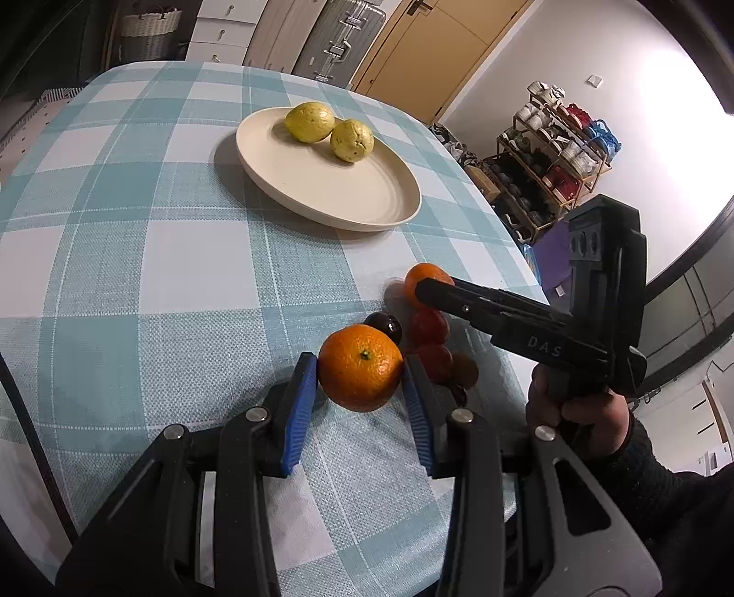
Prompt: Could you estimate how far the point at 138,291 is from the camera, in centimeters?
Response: I'd say 15.0 cm.

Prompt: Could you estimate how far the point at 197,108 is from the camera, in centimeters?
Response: I'd say 27.4 cm.

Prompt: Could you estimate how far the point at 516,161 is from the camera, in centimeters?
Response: I'd say 179.4 cm.

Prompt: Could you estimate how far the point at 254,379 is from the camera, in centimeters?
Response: I'd say 16.5 cm.

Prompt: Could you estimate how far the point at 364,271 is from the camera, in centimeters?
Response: I'd say 26.0 cm.

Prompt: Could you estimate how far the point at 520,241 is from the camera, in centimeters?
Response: I'd say 177.0 cm.

